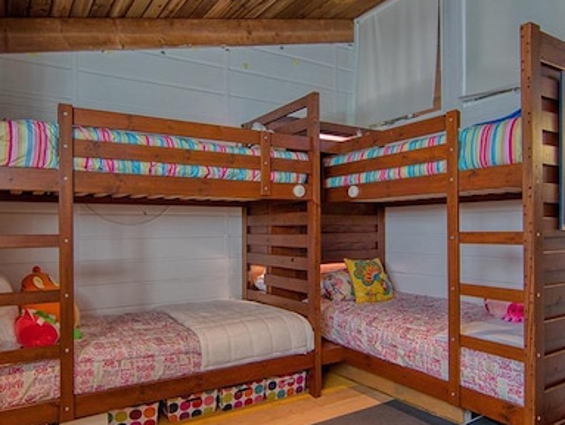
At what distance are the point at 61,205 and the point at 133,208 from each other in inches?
48.6

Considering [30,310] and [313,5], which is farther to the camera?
[313,5]

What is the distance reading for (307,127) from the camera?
327 cm

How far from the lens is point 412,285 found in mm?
4054

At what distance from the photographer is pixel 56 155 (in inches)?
93.7

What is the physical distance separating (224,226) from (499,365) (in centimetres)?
240

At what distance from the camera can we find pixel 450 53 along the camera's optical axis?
3.86 m

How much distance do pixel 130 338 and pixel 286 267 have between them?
1.27 m

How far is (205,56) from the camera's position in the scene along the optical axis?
13.1 feet

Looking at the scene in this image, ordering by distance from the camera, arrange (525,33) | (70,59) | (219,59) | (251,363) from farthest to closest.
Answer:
1. (219,59)
2. (70,59)
3. (251,363)
4. (525,33)

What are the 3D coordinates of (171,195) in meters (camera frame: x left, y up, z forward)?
(0.65, 0.09, 2.73)

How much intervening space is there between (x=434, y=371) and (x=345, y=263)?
1.34m

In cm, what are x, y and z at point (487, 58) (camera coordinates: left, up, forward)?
(-153, 114, 357)

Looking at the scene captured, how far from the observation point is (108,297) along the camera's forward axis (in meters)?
3.47

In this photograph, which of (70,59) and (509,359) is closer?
(509,359)

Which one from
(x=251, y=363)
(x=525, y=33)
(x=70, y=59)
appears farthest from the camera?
(x=70, y=59)

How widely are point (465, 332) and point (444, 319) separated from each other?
0.37 metres

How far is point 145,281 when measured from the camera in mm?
3635

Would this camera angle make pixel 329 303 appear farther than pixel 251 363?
Yes

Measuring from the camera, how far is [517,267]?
3327 mm

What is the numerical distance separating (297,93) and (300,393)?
2.67 metres

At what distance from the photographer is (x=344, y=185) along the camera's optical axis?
11.3 ft

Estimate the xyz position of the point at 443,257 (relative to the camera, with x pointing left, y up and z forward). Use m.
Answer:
(-1.30, -0.37, 3.80)
